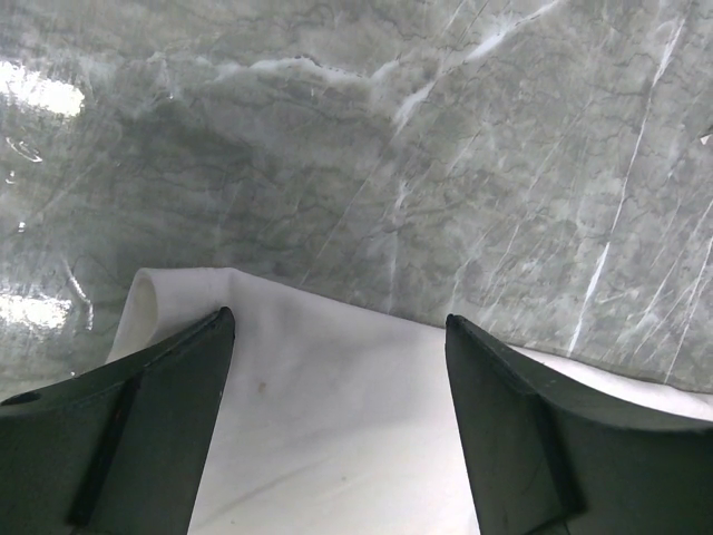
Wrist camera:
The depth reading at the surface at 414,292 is 18.5 cm.
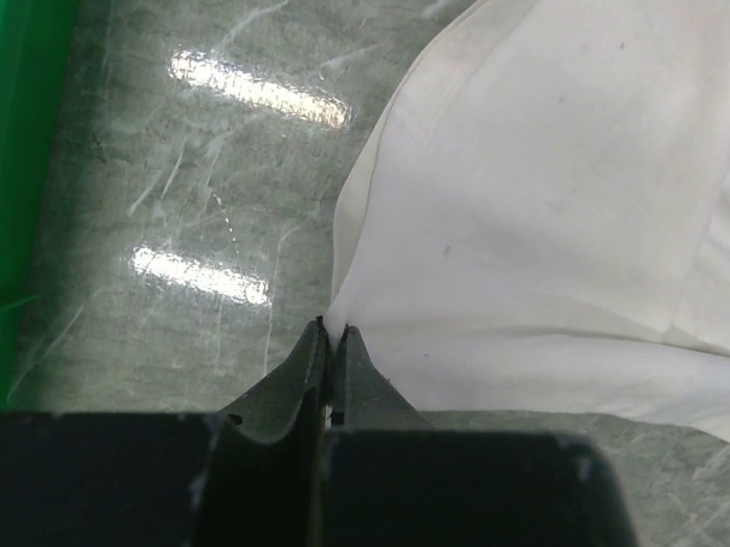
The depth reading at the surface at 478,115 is 19.8 cm.
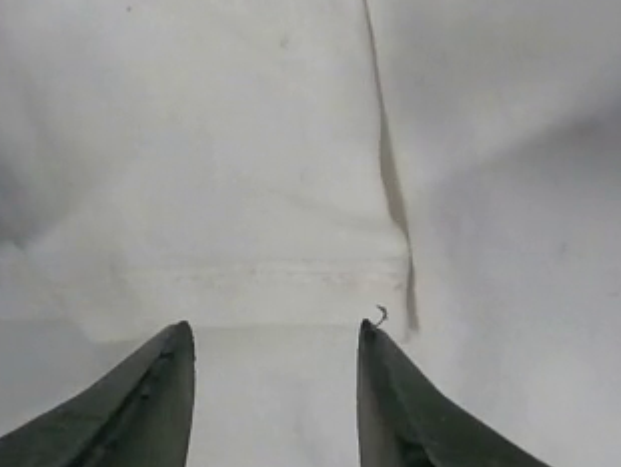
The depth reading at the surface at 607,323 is 18.6 cm.
